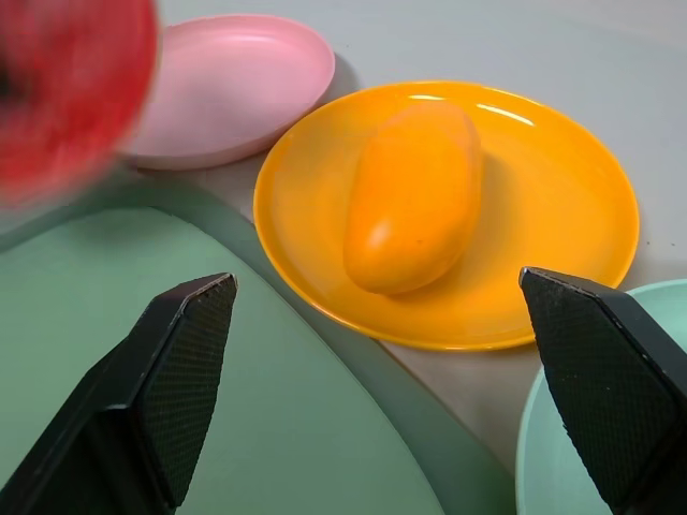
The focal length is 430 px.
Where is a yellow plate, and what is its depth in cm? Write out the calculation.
Position in the image: (558, 204)
Endpoints: (254, 216), (639, 216)
Apparent size = 639 − 254 = 385 px
Actual size ≈ 18.8 cm
Depth = focal length × actual size / apparent size = 430 × 18.8 / 385 = 21.0 cm
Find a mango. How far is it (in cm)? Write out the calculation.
Position in the image: (414, 193)
Endpoints: (350, 190), (480, 205)
Apparent size = √((480 − 350)² + (205 − 190)²) = 131 px
Actual size ≈ 6.0 cm
Depth = focal length × actual size / apparent size = 430 × 6.0 / 131 = 19.7 cm
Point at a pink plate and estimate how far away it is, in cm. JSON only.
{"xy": [243, 85], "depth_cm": 33.5}
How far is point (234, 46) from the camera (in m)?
0.376
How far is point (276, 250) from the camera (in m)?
0.209
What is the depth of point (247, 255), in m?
0.226
